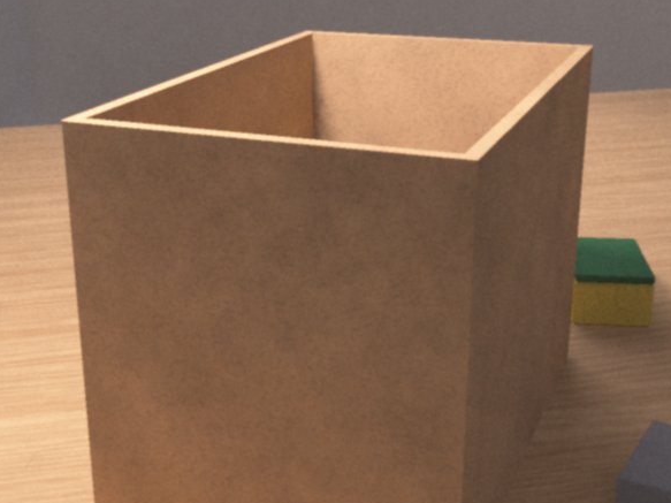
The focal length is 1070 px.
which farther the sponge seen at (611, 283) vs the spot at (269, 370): The sponge seen at (611, 283)
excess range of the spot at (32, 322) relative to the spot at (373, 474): 12.6 inches
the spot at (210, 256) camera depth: 19.3 inches
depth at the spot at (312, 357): 19.2 inches
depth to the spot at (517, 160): 19.9 inches
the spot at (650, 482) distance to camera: 22.3 inches
